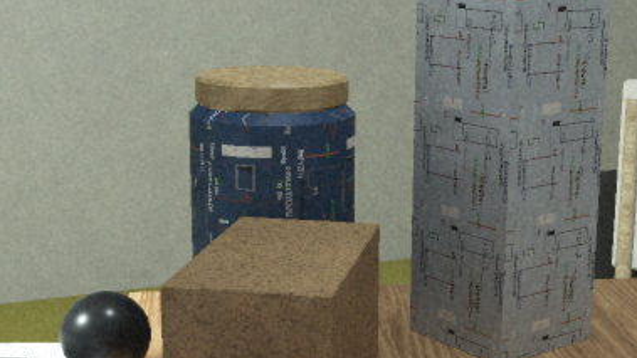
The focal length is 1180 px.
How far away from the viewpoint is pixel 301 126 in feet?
1.910

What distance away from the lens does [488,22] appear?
565 mm

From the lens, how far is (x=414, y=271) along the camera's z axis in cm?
63.3

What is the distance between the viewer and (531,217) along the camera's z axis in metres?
0.582

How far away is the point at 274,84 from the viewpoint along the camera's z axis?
1.903ft

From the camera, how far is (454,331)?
0.612 m

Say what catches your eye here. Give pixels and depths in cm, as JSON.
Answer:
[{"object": "box", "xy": [269, 338], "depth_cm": 47.2}, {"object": "ball", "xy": [105, 335], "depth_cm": 55.2}]

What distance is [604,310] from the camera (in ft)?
2.217

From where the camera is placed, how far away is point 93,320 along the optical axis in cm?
55.4
